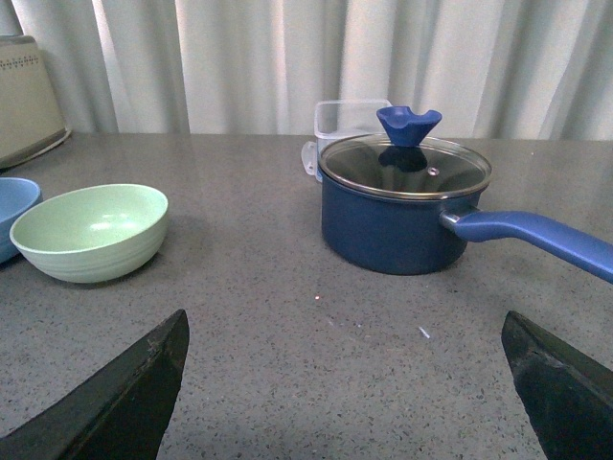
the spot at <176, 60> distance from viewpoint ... 73.7 cm
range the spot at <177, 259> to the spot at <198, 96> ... 46.2 cm
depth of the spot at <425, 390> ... 26.1 cm
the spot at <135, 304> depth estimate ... 33.6 cm
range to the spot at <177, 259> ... 39.5 cm
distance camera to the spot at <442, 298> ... 34.4 cm
